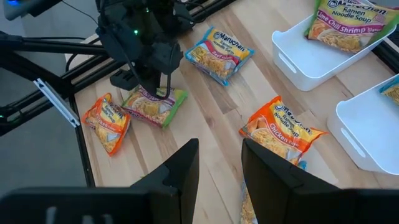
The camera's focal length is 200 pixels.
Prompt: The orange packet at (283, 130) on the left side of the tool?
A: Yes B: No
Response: B

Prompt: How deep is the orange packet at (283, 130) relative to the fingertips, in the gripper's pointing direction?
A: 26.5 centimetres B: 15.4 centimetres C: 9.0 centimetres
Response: A

